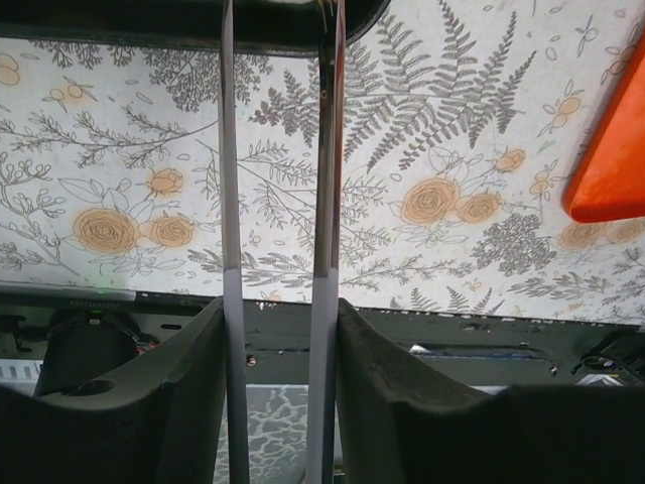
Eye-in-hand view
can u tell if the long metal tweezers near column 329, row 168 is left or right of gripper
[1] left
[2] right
2
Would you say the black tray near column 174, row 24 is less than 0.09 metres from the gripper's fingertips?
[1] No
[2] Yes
1
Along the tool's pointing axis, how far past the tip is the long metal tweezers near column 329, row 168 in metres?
0.016 metres
